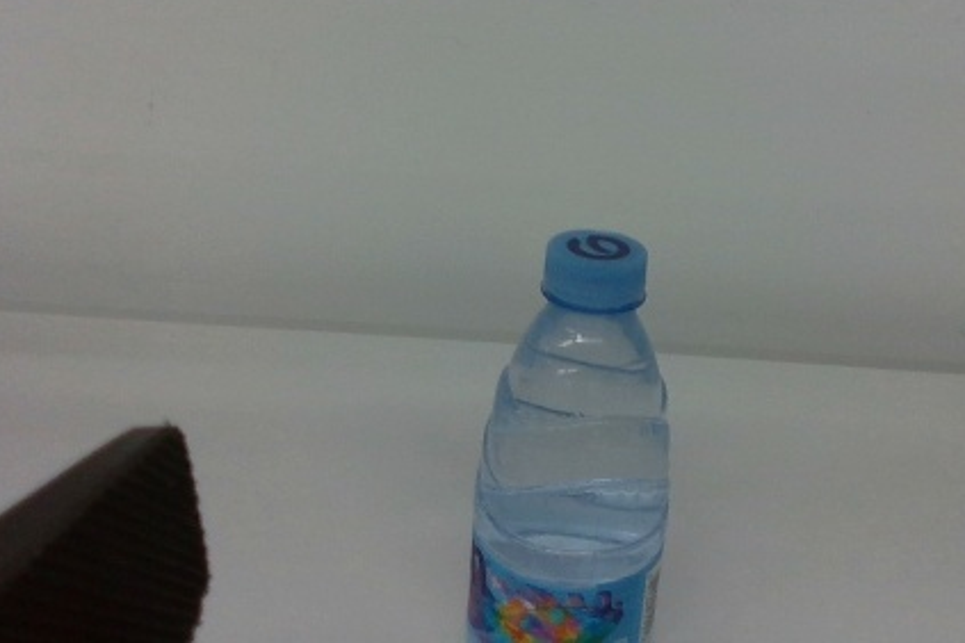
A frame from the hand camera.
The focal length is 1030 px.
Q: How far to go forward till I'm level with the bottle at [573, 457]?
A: 20.0 cm
